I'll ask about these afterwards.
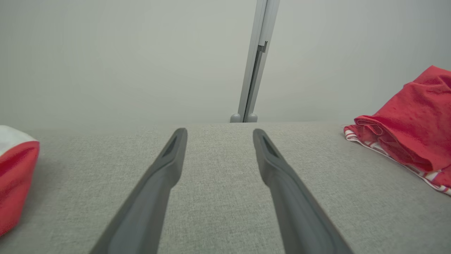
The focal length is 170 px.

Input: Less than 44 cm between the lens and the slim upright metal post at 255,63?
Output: no
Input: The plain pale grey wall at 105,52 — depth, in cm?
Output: 47.1
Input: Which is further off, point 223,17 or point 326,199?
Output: point 223,17
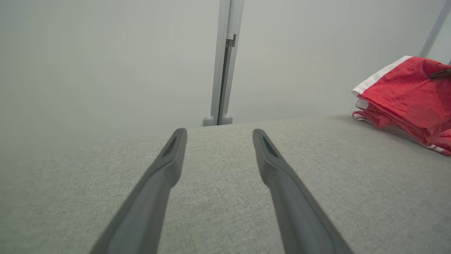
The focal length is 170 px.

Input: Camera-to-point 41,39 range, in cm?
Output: 35.7
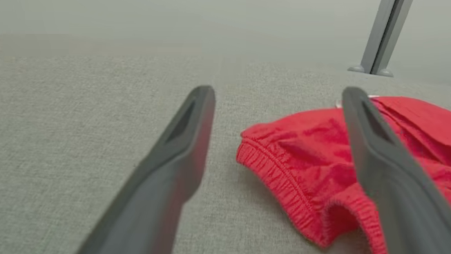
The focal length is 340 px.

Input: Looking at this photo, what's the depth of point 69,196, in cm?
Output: 25.2
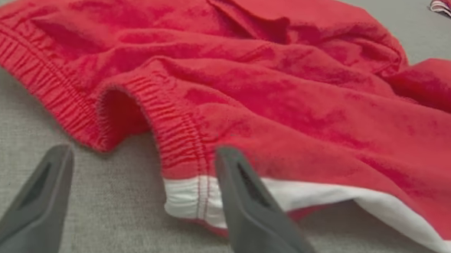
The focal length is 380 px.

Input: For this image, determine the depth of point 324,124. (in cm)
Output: 20.7
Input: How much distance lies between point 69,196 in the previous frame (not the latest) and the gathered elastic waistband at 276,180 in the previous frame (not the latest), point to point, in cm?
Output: 13.7
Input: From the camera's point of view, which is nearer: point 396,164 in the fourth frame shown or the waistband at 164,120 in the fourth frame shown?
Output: waistband at 164,120 in the fourth frame shown
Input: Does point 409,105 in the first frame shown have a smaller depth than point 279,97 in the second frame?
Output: yes
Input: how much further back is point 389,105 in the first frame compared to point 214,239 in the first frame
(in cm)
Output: 16.1
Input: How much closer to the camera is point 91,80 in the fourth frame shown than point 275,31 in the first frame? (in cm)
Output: 37.0
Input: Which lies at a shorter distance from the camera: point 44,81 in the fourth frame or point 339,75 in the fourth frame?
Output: point 44,81 in the fourth frame
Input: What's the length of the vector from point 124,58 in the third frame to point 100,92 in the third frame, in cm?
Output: 8.3
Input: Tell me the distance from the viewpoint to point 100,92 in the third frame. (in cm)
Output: 35.0
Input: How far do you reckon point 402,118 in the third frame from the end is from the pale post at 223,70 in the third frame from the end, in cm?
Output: 45.3
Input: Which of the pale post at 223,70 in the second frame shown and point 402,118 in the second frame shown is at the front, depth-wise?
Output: point 402,118 in the second frame shown
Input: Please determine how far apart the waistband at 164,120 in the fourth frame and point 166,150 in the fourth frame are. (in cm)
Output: 1.1
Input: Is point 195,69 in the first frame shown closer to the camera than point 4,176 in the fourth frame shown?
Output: no
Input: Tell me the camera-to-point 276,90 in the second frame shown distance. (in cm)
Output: 64.9
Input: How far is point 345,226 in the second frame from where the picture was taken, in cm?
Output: 14.0
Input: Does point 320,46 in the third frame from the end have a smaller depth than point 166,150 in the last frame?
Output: no
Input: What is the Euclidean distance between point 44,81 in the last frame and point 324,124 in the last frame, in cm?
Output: 14.2
